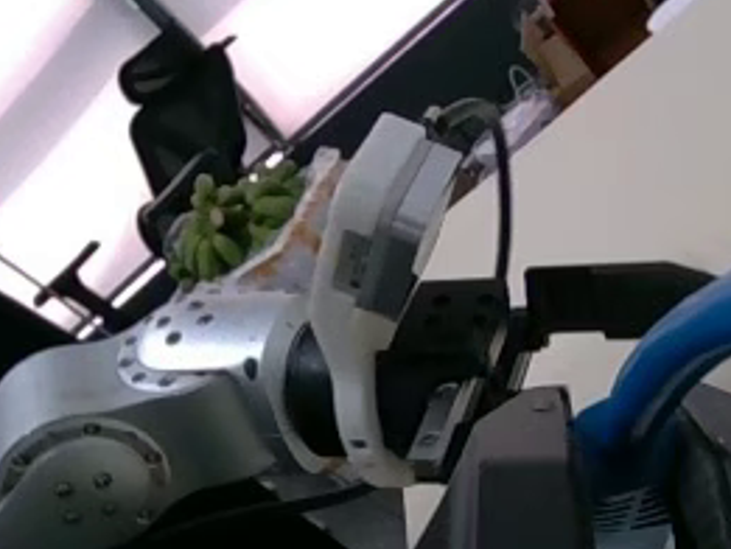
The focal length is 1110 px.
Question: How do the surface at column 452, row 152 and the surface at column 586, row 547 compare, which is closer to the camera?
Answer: The surface at column 586, row 547.

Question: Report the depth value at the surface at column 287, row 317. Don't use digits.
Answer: Thirty-five centimetres.

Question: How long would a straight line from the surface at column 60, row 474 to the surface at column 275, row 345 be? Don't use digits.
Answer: Eight centimetres.

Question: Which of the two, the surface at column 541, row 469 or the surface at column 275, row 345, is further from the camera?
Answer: The surface at column 275, row 345.

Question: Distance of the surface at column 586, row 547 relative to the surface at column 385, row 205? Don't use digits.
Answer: Twenty-three centimetres.

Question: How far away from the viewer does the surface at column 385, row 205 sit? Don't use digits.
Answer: Thirty centimetres.

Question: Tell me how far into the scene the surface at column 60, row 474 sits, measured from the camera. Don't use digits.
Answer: Thirty-five centimetres.

